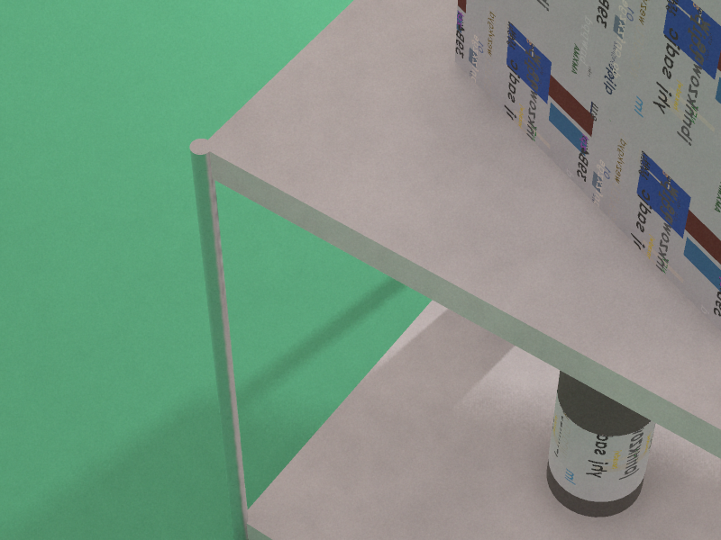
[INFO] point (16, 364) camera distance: 1047 millimeters
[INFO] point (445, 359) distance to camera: 1028 millimeters
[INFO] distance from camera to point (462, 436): 996 millimeters
